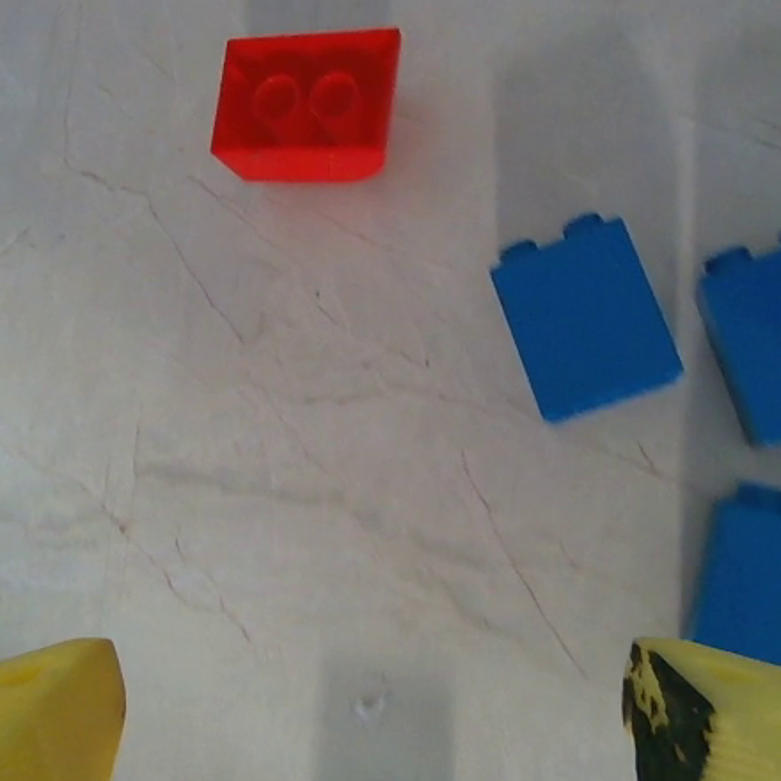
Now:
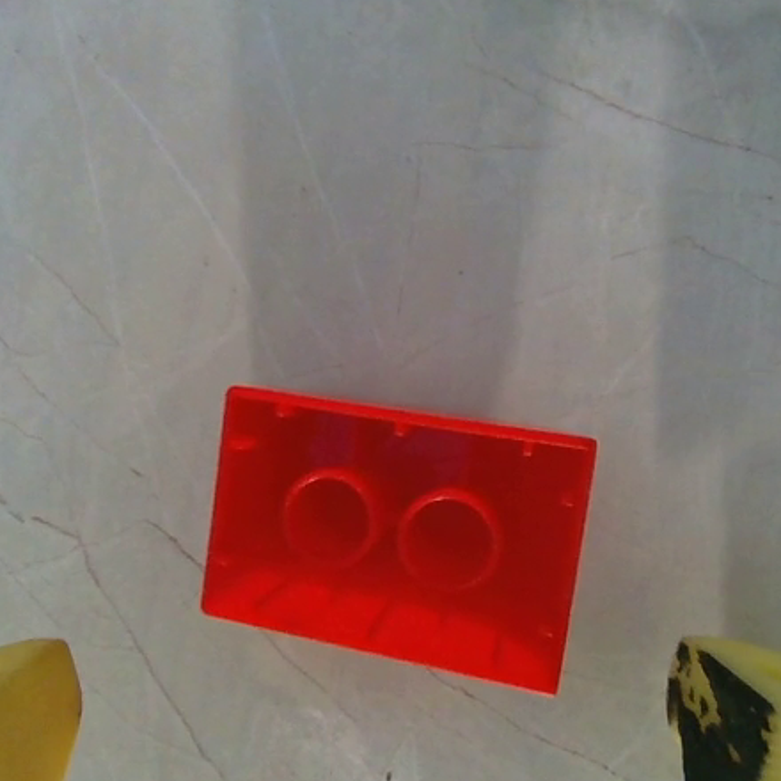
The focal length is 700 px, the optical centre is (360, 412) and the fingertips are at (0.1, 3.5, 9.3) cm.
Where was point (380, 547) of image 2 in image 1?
[301, 108]
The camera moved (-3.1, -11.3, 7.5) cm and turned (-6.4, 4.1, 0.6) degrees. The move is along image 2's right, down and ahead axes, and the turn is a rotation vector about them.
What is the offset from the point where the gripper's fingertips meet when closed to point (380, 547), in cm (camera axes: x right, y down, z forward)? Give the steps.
Match in image 1: (301, 108)
Lens distortion: small
Corrected for the turn = (301, 108) rotated by (6.4, -4.1, -0.6) degrees = (241, 7)
Parallax in y = 7 − 547 = -540 px
Pixels from centre = 7 − 412 = -405 px
Depth = (focal length × move down − pixels from centre × move ahead) ÷ parallax = (700 × (-11.3) − (-405) × 7.5) ÷ (-540) = (-7910 − (-3037.5)) ÷ (-540) = -4872.5 ÷ (-540) = 9.0 cm
Right of the camera = (x − centre x) × depth ÷ focal length = (380 − 360) × 9.0 ÷ 700 = 0.3 cm
Down from the camera = (y − centre y) × depth ÷ focal length = (547 − 412) × 9.0 ÷ 700 = 1.7 cm
From the fingertips = (right, down, depth) − fingertips = (0.3, 1.7, 9.0) − (0.1, 3.5, 9.3) = (0.2, -1.8, -0.3) cm
Between the fingers? maybe
